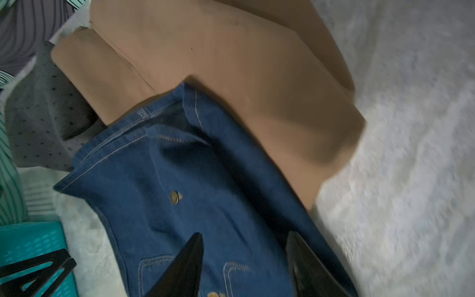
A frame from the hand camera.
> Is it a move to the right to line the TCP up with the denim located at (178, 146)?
nope
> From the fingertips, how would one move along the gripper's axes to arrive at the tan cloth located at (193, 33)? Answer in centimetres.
left: 4.6 centimeters / up: 10.9 centimeters / forward: 13.3 centimeters
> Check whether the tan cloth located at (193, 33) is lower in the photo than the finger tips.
nope
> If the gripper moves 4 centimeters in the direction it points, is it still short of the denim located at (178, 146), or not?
yep
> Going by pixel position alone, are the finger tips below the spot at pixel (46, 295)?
nope
